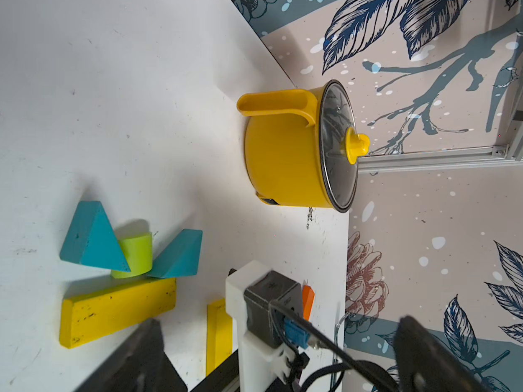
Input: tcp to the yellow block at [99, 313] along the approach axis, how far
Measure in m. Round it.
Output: 0.08 m.
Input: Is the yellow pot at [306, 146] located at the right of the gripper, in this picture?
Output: Yes.
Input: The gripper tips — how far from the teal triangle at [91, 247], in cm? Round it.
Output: 16 cm.
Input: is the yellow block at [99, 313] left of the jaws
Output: Yes.
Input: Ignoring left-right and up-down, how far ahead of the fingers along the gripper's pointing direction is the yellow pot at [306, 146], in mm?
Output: 254 mm.
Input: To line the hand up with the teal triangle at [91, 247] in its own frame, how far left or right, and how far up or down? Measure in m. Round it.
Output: 0.13 m to the left / 0.05 m down.
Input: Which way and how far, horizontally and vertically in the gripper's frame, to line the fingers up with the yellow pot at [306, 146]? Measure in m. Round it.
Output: 0.03 m to the right / 0.04 m down.
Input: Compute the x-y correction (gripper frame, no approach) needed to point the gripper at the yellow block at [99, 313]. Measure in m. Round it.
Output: 0.13 m to the left / 0.10 m down.
